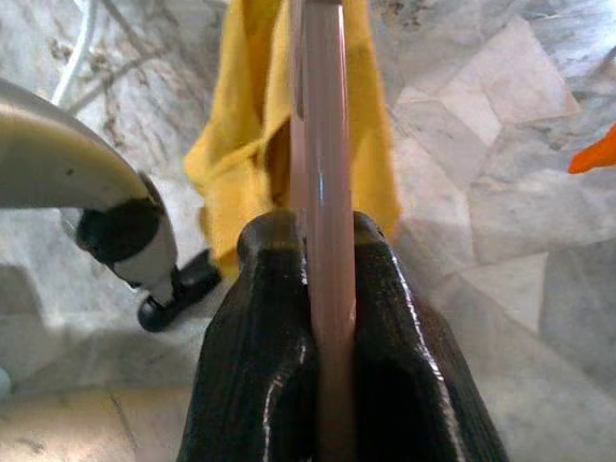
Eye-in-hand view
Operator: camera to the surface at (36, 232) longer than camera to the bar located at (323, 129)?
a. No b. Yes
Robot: b
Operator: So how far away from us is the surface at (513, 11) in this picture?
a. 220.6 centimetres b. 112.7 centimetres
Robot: b
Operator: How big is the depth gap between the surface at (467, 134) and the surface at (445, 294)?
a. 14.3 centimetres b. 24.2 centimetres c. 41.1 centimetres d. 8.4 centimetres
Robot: a
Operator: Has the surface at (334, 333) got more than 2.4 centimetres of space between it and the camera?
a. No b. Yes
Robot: b
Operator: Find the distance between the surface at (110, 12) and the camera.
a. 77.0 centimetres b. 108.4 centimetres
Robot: b
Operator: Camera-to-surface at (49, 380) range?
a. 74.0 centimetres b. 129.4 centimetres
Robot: a
